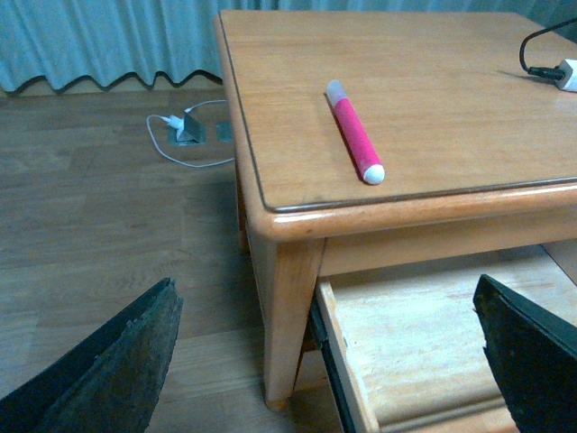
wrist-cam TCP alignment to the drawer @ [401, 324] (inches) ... 4.7 right / 9.4 down
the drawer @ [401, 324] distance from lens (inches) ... 16.1
